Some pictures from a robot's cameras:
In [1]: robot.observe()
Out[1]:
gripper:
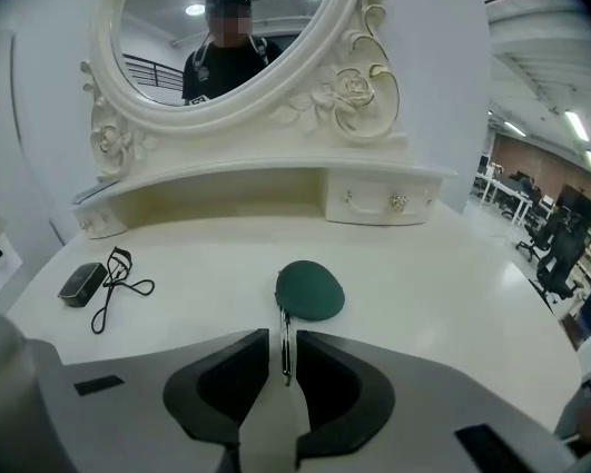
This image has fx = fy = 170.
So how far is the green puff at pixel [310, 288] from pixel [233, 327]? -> ~6.6 cm
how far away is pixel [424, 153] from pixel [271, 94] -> About 30.3 cm apart.
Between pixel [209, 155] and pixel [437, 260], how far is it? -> It comes to 39.1 cm.
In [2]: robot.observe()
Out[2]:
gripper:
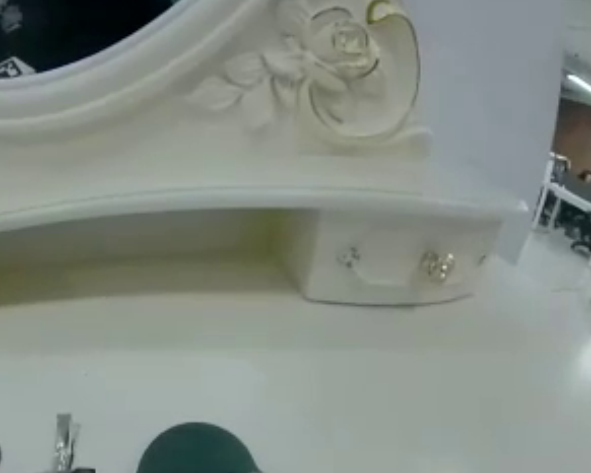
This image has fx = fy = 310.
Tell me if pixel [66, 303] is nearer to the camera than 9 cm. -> no
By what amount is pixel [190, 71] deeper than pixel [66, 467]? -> The gap is 16.5 cm.
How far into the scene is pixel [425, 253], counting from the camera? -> Roughly 24.2 cm from the viewpoint.
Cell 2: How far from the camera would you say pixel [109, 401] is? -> I'd estimate 12.7 cm.
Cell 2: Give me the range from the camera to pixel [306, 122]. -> Around 30.3 cm.
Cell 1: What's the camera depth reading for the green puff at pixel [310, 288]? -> Depth: 12.3 cm.
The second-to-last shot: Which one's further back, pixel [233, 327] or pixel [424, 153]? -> The more distant is pixel [424, 153].
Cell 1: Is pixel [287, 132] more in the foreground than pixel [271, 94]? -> no
